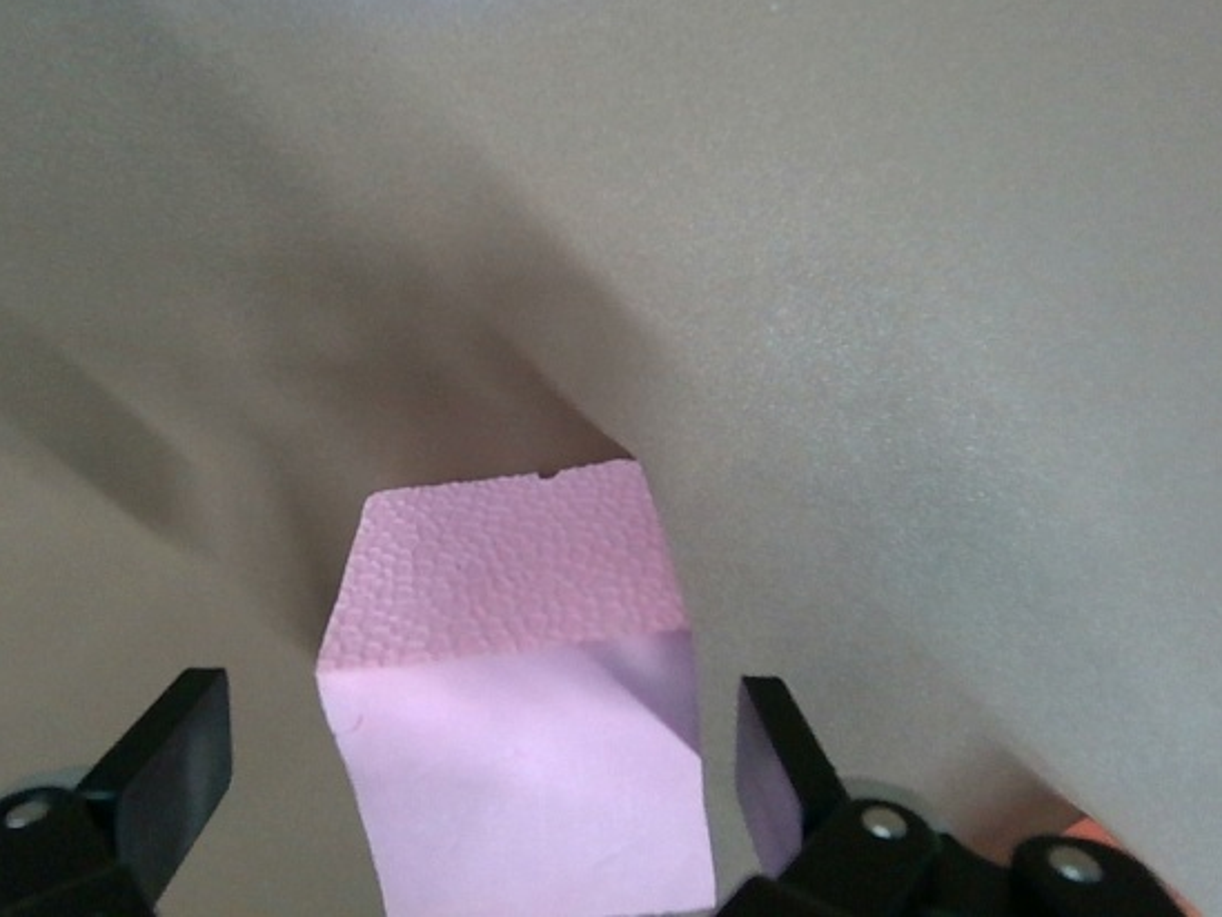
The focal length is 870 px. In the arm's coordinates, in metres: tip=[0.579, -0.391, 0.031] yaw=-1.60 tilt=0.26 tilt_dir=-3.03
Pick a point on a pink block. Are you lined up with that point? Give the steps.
Pink block: pixel (510, 662)
Going straight down, the gripper lands at: (484, 718)
Error right in the picture ≈ 0.005 m
Error up in the picture ≈ 0.029 m
Picture right, in the arm's axes = (cos(yaw), sin(yaw)) = (cos(-1.60), sin(-1.60)) = (-0.029, -1.000)
Picture up, in the arm's axes = (-sin(yaw), cos(yaw)) = (1.000, -0.029)
Move = error right × picture right + error up × picture up = 0.005 × (-0.029, -1.000) + 0.029 × (1.000, -0.029) = (0.029, -0.006) m
New position = tip + move = (0.579, -0.391) + (0.029, -0.006) = (0.608, -0.397) m
Length of the move = √(0.029² + (-0.006)²) = 0.030 m
Lined up (within 0.02 m)? 0.030 ≥ 0.02, so no
